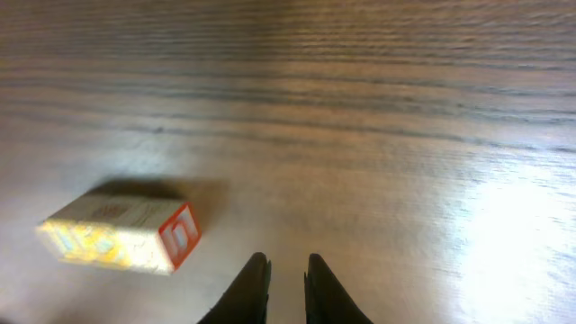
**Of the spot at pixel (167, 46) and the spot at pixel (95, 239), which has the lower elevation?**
The spot at pixel (167, 46)

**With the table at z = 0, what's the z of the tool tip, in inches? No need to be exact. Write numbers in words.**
Two inches

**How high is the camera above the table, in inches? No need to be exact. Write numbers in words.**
Five inches

